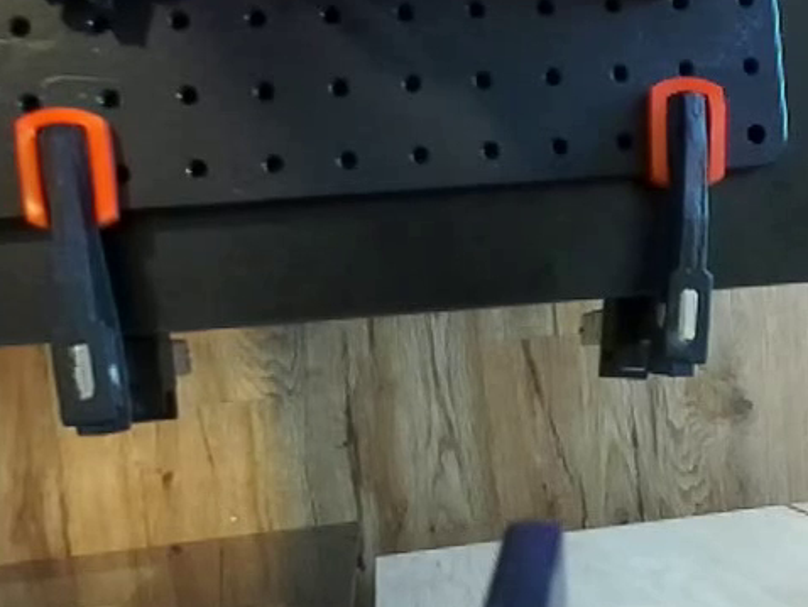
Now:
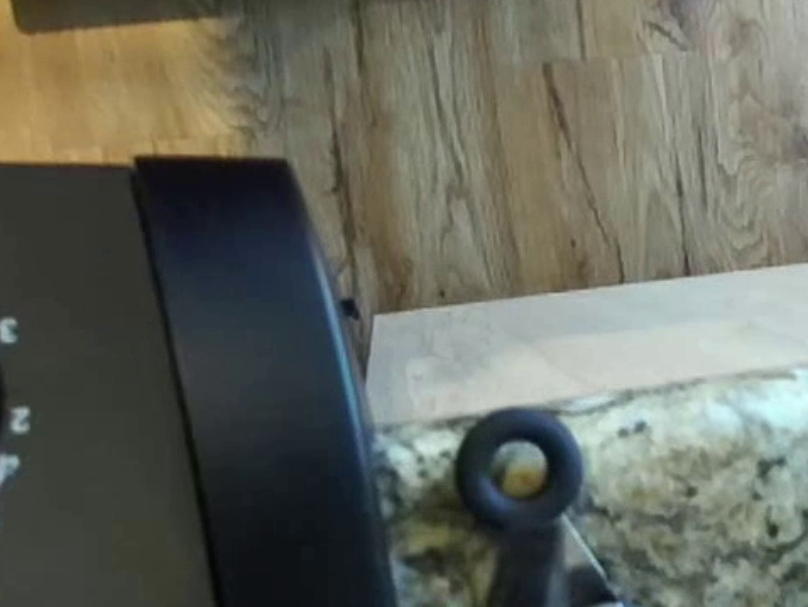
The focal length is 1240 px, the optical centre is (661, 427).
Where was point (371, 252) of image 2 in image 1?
[374, 496]
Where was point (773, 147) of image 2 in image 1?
[714, 405]
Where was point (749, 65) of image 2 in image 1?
hidden
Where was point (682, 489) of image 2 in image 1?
out of view
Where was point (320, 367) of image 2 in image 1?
out of view
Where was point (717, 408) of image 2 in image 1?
out of view
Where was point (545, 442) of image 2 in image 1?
out of view
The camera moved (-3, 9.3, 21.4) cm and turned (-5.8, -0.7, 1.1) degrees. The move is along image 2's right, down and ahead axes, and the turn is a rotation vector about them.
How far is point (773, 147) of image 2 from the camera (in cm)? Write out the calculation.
Same point in image 1: (714, 405)
Lens distortion: small
Corrected for the turn = (714, 405) rotated by (5.8, 0.7, -1.1) degrees = (728, 278)
Shift in y = 278 − 147 = 131 px
Pixels from centre = 278 − 427 = -149 px
Depth = (focal length × move down − pixels from centre × move ahead) / shift = (1240 × 9.3 − (-149) × 21.4) / 131 = (11532 − (-3188.6)) / 131 = 14720.6 / 131 = 112.4 cm
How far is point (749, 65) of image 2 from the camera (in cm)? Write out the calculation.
Same point in image 1: hidden, so can't triangulate
Depth by eye ≈ 110.8 cm
